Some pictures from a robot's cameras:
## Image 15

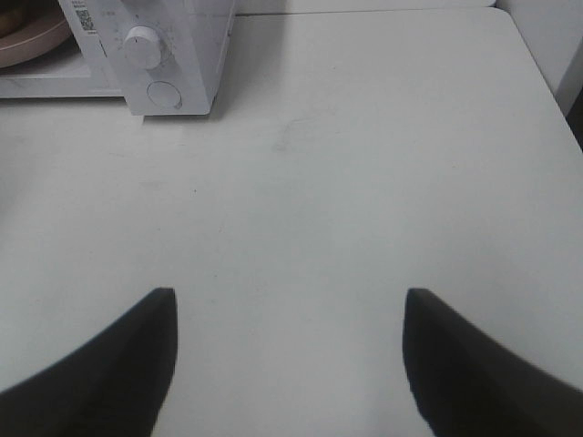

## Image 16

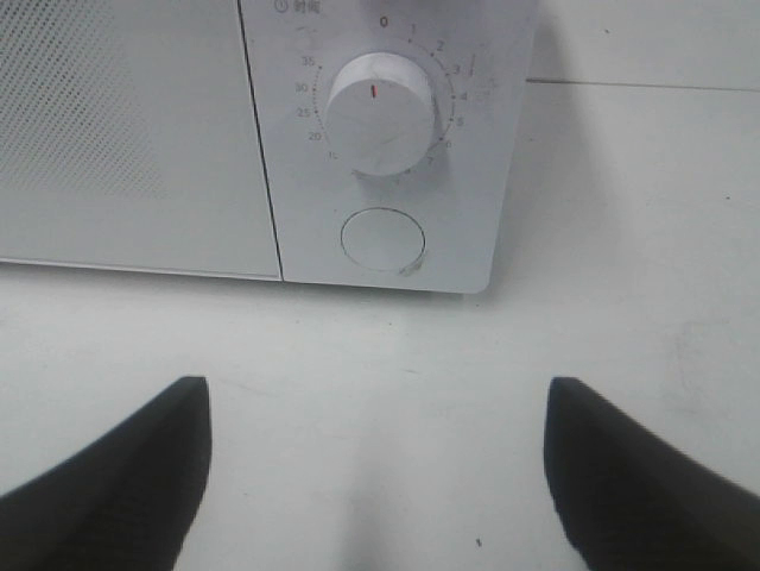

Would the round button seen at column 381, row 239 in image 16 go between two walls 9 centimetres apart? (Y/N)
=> Y.
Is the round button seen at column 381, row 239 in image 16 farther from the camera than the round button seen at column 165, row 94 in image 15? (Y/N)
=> N.
